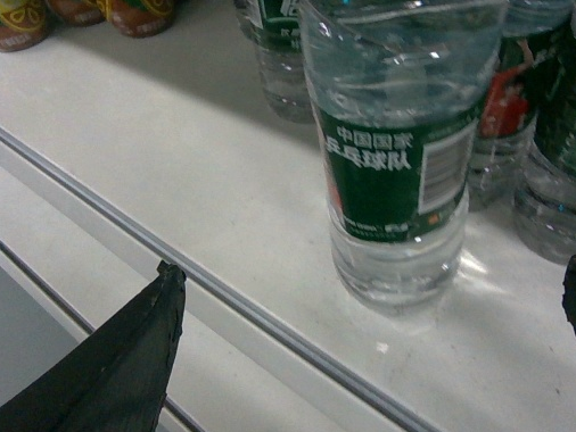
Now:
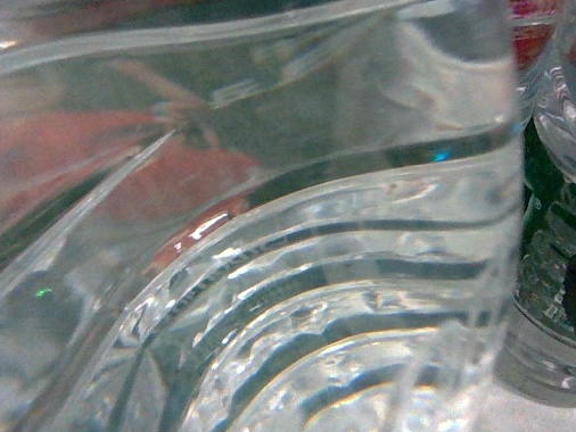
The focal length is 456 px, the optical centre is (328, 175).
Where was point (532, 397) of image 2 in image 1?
[552, 259]
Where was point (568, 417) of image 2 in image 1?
hidden
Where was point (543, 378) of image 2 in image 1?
[561, 233]
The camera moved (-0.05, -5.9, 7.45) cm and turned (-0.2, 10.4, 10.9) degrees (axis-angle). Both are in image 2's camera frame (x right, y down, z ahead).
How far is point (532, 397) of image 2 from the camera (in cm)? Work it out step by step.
Match in image 1: (552, 259)
Lens distortion: small
With the camera's turn undone = (552, 259) rotated by (0.2, -10.4, -10.9) degrees = (468, 218)
Disparity in y = 218 − 397 = -179 px
Pixels from centre = 218 − 175 = 43 px
Depth = (focal length × move down − pixels from centre × move ahead) / disparity = (456 × (-5.9) − 43 × 7.45) / (-179) = (-2690.4 − 320.35) / (-179) = -3010.75 / (-179) = 16.8 cm
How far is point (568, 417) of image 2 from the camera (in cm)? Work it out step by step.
Match in image 1: hidden, so can't triangulate
Depth by eye ≈ 16.3 cm
